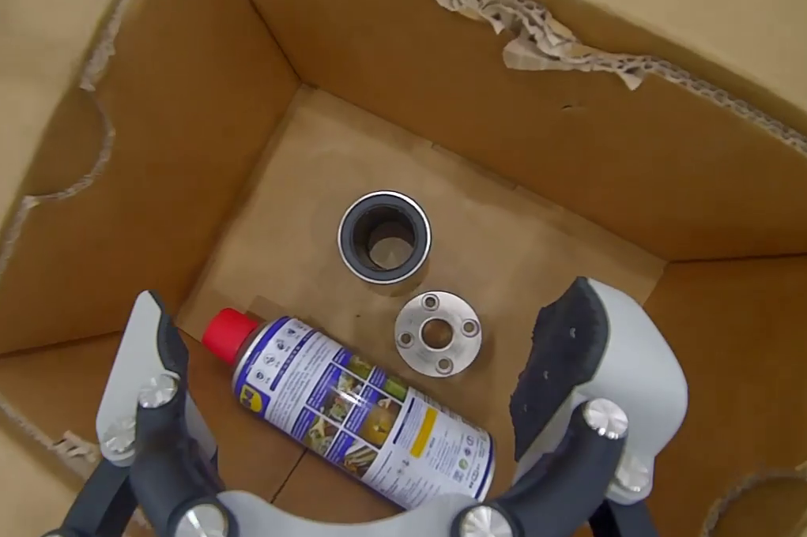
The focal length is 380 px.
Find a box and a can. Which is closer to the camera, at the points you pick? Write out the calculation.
Box: pixel (126, 84), depth ≈ 16.0 cm
Can: pixel (337, 403), depth ≈ 21.4 cm
Compare the depths: 16.0 < 21.4
Closer: box
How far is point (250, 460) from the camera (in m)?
0.201
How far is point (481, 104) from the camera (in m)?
0.183
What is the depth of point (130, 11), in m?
0.144
